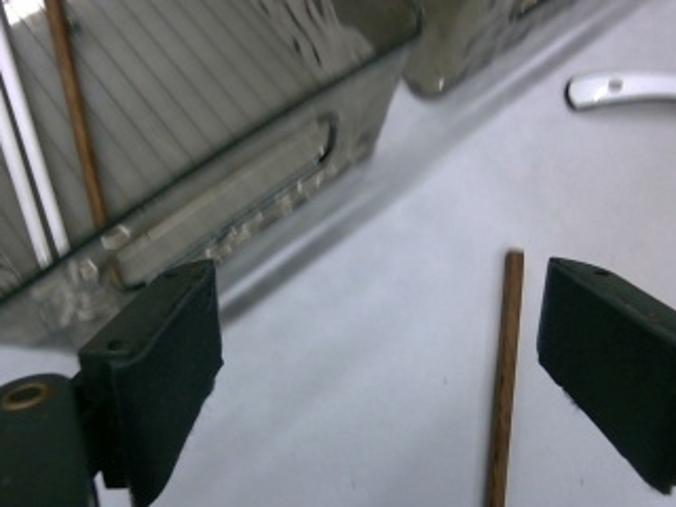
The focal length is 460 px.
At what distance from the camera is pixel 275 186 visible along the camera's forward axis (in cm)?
15.8

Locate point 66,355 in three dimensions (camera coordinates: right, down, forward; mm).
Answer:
(-102, 38, 172)

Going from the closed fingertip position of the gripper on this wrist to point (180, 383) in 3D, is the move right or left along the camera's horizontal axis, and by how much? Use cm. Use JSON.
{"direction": "left", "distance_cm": 3.8}

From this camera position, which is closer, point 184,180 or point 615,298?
point 615,298

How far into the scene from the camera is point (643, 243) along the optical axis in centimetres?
20.7

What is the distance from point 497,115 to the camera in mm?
219

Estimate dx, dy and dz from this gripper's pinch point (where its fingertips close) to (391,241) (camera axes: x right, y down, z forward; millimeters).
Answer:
(12, -13, 83)

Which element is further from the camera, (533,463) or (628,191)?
(628,191)

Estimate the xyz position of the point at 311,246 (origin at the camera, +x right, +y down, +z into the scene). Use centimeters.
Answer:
(-1.1, -0.3, 19.2)

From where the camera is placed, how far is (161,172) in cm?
19.3

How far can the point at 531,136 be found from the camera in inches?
8.55

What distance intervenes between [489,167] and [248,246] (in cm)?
11.5

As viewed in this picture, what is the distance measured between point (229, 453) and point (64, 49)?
0.608 ft

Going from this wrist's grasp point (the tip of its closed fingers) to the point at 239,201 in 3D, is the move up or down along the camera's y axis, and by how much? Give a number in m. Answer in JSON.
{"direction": "up", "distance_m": 0.024}

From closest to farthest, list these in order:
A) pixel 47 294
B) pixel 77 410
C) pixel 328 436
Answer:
pixel 77 410 < pixel 47 294 < pixel 328 436

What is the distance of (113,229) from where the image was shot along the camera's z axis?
10.9cm

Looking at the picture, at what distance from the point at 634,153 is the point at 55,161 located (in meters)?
0.26

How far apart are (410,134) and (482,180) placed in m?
0.04

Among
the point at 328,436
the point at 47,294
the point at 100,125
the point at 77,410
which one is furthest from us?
the point at 100,125

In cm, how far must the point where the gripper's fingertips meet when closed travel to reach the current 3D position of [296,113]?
5.2

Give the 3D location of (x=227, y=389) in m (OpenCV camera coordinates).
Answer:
(-0.042, 0.052, 0.174)

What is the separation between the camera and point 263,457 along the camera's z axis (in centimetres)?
16.9

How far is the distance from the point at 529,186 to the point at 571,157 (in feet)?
0.09

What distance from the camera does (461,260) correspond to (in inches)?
7.75

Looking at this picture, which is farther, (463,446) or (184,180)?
(463,446)

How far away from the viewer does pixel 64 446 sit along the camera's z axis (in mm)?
52

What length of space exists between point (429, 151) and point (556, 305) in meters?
0.13
